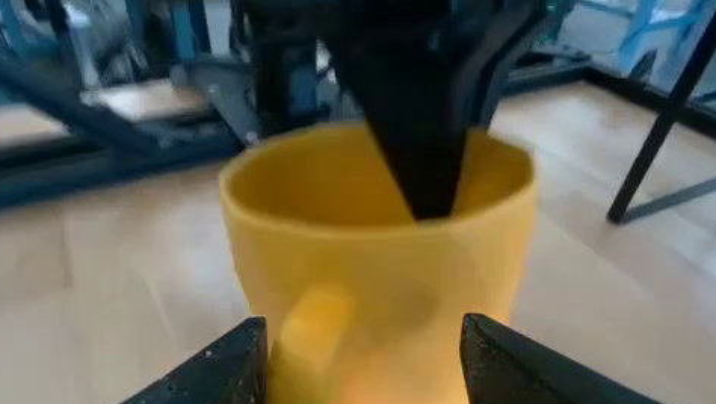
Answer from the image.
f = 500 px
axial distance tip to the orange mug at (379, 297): 0.4 inches.
